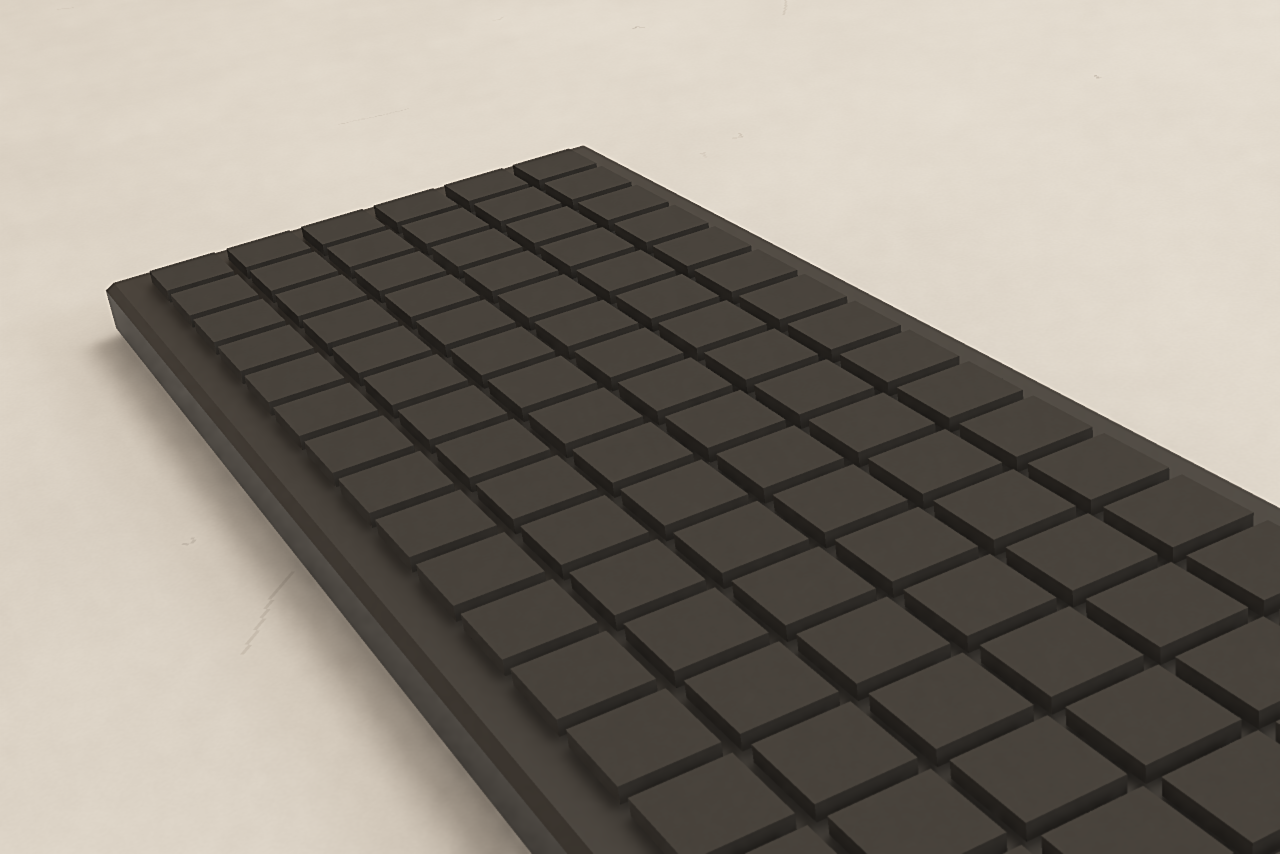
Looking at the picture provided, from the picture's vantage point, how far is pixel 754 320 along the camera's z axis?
387 millimetres

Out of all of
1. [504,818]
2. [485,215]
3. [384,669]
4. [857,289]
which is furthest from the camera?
[485,215]

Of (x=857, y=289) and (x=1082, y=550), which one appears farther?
(x=857, y=289)

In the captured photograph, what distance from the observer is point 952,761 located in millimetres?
254

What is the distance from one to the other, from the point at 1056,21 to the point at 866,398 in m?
0.287

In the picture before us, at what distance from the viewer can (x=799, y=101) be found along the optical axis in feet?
1.843

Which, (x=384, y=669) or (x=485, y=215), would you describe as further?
(x=485, y=215)

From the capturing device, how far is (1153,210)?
1.492 ft

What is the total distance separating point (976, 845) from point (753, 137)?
12.92 inches

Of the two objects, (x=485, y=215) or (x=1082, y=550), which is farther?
(x=485, y=215)

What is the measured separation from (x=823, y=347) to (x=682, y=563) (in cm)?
8.1

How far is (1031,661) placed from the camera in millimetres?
271

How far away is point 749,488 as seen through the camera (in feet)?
1.084

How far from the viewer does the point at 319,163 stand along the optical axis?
569mm

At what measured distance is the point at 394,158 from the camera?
0.564 meters

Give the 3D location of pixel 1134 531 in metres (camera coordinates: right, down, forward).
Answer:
(0.077, 0.016, 0.300)

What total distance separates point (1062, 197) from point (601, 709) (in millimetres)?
241

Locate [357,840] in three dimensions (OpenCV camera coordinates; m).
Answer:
(-0.041, 0.060, 0.282)

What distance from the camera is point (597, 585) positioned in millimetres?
304

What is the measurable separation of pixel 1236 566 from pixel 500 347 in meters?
0.161

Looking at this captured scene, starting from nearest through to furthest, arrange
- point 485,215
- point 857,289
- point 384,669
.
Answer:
1. point 384,669
2. point 857,289
3. point 485,215

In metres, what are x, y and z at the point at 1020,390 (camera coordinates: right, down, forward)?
(0.068, -0.006, 0.345)

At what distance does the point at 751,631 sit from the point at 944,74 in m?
0.318
